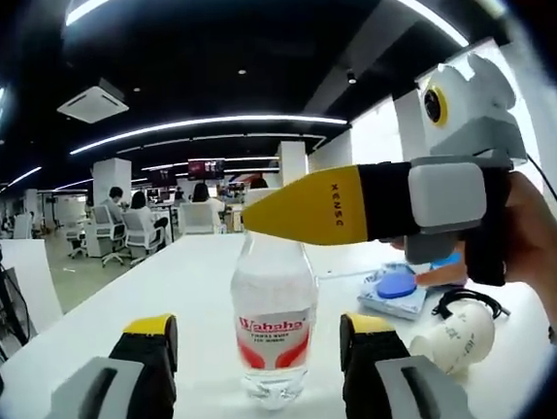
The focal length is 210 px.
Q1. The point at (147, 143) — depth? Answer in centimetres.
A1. 453.1

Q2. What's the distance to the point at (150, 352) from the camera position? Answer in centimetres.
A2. 5.8

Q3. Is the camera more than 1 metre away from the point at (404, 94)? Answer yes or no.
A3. yes

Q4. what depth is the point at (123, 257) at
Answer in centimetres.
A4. 270.4

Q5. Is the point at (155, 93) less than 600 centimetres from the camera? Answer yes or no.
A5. yes

